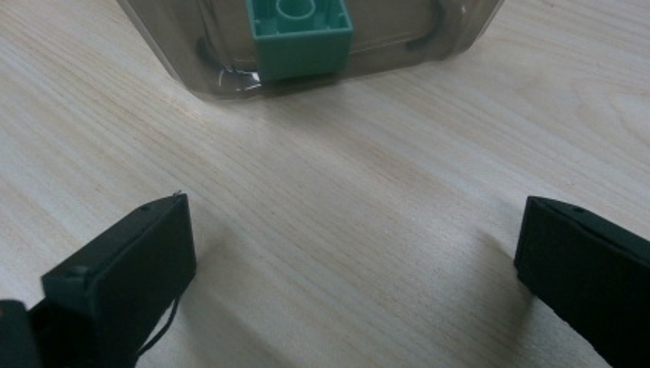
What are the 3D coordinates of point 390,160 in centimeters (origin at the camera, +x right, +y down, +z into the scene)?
(2.2, -0.8, 11.3)

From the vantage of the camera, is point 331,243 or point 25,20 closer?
point 331,243

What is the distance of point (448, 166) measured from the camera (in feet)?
0.367

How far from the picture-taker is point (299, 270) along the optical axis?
0.096 metres

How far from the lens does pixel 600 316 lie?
2.47 inches

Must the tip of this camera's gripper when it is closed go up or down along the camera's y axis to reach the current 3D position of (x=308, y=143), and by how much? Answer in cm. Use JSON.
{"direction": "up", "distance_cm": 2.1}

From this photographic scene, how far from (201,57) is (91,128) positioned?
0.155 feet

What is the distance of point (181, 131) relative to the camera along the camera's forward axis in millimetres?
119

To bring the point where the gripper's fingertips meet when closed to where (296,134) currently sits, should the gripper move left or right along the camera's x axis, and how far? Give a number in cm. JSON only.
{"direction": "left", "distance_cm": 1.9}

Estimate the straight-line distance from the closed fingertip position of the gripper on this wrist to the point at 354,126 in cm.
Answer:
2.8

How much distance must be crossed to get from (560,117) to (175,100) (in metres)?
0.143

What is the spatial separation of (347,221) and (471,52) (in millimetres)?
90

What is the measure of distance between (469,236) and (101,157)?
4.88 inches

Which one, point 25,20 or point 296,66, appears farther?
point 25,20

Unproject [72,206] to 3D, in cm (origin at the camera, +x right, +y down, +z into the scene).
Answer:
(-8.1, 0.7, 10.6)

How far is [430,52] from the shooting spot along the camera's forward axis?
13.4 centimetres

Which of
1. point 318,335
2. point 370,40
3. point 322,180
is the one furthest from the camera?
point 370,40

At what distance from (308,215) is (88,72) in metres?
0.108

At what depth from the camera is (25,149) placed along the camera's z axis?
4.55 inches

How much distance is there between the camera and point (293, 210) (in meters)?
0.105

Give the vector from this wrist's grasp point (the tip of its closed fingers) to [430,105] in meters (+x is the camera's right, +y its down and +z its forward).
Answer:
(0.030, -0.036, 0.011)

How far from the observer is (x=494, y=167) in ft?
0.366

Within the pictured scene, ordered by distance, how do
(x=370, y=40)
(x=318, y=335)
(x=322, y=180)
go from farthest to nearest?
(x=370, y=40) → (x=322, y=180) → (x=318, y=335)

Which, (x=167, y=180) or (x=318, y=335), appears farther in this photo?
(x=167, y=180)

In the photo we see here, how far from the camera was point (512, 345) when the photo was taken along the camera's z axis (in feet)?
0.285

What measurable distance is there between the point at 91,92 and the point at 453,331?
150 mm

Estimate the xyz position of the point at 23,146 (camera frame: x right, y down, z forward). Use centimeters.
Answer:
(-10.6, -1.3, 11.6)
